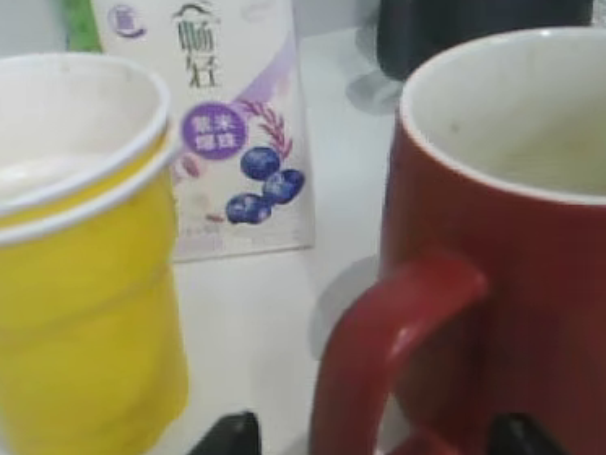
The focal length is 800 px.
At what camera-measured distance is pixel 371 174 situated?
305mm

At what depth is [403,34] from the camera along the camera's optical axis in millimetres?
316

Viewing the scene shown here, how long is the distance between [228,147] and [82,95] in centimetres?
5.2

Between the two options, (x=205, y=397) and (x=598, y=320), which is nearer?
(x=598, y=320)

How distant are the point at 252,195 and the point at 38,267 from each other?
0.10 metres

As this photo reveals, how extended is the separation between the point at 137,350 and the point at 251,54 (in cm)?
9.1

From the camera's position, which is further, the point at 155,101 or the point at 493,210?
the point at 155,101

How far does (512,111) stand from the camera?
19.2cm

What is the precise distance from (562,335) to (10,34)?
0.33 m

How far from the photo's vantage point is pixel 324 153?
12.66 inches

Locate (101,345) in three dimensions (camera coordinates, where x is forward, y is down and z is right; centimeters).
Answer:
(17.7, 2.6, -4.4)

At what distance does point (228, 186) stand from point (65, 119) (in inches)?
2.33

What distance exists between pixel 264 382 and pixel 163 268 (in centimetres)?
5.2

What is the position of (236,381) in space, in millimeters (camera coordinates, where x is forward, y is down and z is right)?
(220, 42, -18)

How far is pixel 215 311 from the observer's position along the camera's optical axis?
0.25 meters

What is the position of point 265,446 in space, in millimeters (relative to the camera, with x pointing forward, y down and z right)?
(200, 55, -9)

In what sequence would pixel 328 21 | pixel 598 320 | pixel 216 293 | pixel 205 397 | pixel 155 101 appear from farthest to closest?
pixel 328 21 > pixel 216 293 > pixel 205 397 > pixel 155 101 > pixel 598 320

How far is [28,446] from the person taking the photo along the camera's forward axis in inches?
7.68

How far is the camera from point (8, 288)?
15.6 centimetres

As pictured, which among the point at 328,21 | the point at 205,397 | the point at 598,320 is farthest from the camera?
the point at 328,21

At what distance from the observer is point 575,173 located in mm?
200

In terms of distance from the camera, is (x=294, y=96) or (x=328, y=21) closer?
(x=294, y=96)

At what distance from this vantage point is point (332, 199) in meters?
0.29
